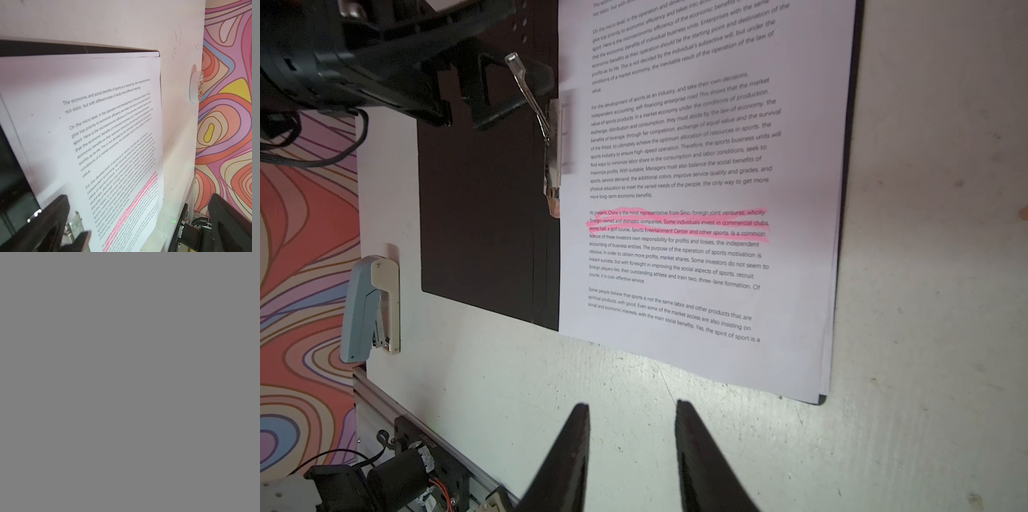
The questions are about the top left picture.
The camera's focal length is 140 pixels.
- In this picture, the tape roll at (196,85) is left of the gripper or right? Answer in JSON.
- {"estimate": "right"}
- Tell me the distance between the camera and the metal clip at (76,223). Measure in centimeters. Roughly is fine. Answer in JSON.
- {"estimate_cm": 13}
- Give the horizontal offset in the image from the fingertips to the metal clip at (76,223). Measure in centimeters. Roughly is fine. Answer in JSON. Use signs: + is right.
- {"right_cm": -5}
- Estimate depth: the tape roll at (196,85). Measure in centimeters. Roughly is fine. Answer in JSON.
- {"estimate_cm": 42}
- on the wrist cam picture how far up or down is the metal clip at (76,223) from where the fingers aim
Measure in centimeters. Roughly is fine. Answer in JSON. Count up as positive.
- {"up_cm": -5}
